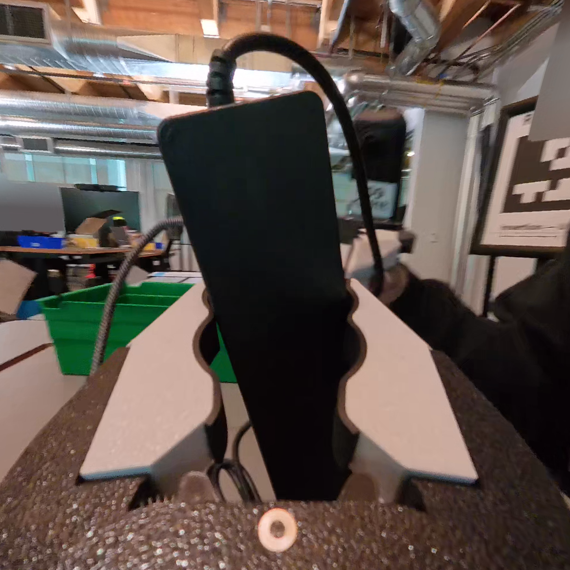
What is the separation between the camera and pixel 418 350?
0.300ft

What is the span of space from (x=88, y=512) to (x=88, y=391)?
0.031m

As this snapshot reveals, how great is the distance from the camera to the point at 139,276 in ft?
13.443

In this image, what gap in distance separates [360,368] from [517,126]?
83.2 cm

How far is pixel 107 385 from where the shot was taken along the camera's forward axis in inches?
3.07

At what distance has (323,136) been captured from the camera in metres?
0.101

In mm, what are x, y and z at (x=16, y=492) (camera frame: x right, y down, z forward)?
(-49, 38, 54)

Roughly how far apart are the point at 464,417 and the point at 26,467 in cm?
9.3

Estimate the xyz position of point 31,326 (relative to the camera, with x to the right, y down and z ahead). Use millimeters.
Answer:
(-509, 87, 623)

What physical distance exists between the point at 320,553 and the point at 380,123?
279 millimetres

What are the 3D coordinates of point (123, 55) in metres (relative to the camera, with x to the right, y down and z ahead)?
(-1.567, -2.190, 3.257)

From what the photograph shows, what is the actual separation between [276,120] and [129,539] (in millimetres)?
102

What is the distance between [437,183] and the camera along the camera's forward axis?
4.038 m

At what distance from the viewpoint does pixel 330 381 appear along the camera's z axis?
0.118 meters

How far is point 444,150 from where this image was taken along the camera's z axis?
4002 millimetres

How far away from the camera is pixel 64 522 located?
5.0cm

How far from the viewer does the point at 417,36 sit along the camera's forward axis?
2943 millimetres

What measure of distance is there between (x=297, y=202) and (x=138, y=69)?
4233 mm
